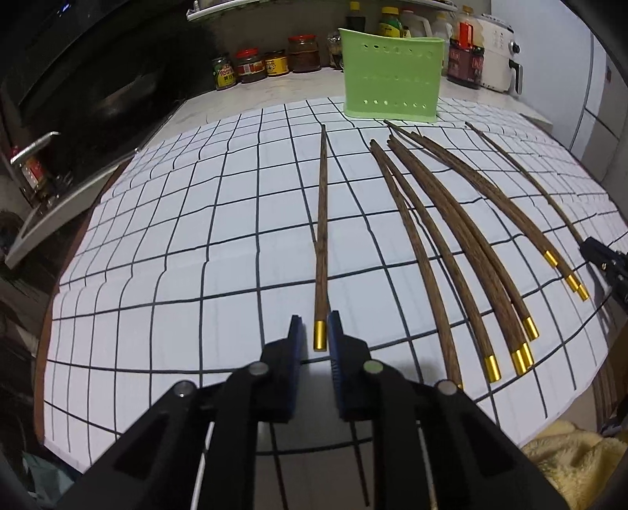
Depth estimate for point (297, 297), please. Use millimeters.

140 millimeters

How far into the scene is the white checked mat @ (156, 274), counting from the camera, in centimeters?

16.0 centimeters

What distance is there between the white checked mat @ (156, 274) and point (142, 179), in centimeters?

20.0 centimeters

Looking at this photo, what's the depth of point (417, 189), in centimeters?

18.8 centimeters

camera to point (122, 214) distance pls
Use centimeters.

22.4 centimeters

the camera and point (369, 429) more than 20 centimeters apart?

nope

